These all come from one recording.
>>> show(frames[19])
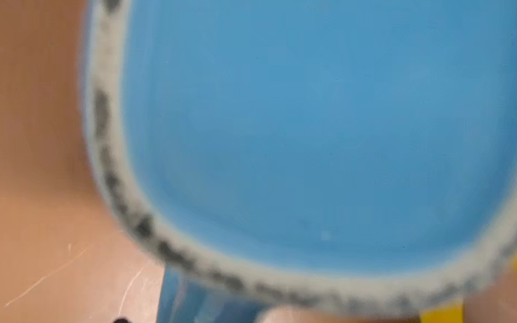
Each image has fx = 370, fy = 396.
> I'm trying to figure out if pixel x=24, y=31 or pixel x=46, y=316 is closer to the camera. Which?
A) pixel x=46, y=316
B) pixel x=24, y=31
B
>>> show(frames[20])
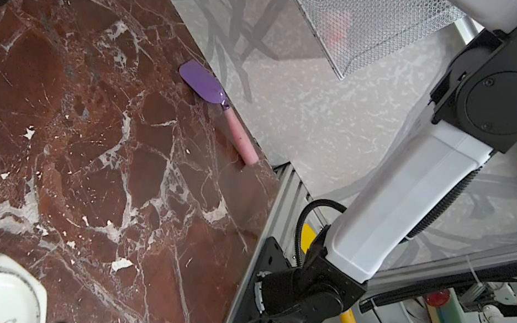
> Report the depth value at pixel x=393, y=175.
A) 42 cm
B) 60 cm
A
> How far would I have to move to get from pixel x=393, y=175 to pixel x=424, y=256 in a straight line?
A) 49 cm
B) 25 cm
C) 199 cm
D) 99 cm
A
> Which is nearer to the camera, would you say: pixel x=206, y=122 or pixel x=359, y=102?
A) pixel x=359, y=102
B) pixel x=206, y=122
B
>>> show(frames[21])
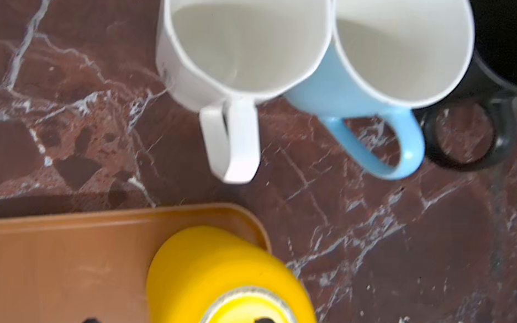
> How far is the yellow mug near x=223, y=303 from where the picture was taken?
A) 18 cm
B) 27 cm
A
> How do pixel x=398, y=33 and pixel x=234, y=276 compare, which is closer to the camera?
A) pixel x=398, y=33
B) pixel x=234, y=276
B
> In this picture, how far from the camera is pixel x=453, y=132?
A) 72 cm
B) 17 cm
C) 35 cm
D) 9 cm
C
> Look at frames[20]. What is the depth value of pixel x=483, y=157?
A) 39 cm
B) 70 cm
A
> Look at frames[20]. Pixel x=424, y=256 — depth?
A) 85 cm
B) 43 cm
A
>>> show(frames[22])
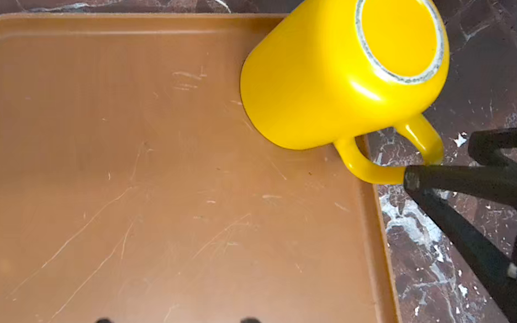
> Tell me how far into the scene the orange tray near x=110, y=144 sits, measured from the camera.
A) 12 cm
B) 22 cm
B
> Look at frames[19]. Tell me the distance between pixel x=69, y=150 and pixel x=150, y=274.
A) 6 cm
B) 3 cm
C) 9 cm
A
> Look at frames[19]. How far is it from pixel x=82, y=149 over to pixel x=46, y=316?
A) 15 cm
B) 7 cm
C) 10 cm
B
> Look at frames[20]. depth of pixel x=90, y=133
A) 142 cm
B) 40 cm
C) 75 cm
B
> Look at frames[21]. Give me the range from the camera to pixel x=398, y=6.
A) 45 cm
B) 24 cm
B
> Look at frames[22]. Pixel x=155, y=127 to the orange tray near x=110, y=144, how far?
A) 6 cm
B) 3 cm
B
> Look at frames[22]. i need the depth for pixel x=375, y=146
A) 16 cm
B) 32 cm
B
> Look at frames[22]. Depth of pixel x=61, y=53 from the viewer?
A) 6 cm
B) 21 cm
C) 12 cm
B
